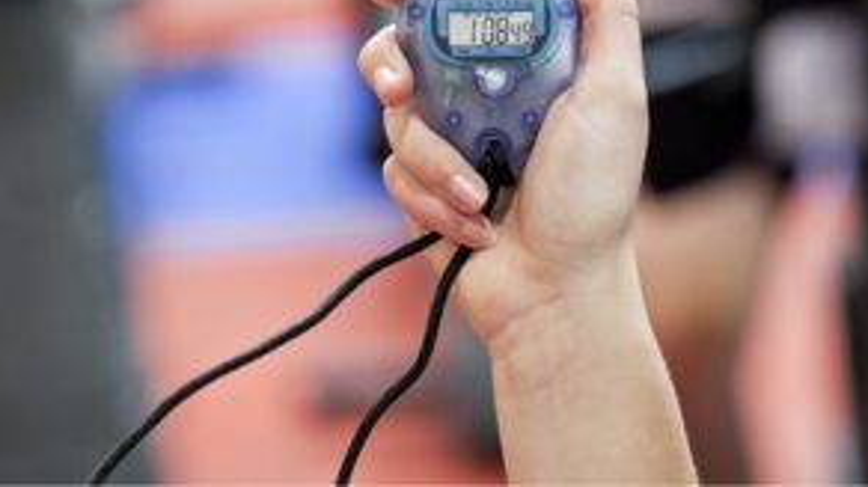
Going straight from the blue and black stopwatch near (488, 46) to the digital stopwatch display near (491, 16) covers 0.009 m.
